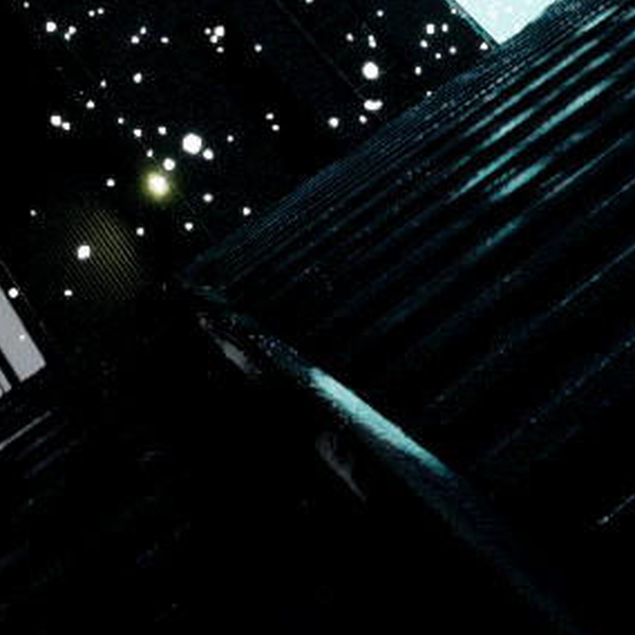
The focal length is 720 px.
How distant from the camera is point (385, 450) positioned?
1.21 m

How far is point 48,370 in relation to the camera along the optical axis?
3.42 metres

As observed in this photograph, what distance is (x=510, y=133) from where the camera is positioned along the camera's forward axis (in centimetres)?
225

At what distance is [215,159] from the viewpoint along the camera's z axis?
64.4 feet

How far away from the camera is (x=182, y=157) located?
64.0ft

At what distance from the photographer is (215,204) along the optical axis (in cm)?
1941

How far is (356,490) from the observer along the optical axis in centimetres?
123
